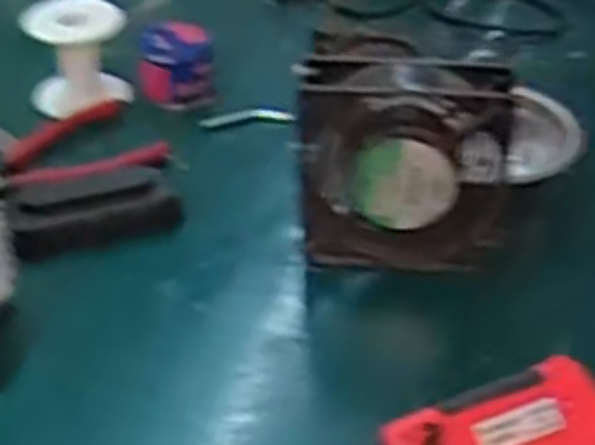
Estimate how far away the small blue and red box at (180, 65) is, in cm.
77.9
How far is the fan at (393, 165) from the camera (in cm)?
62.3
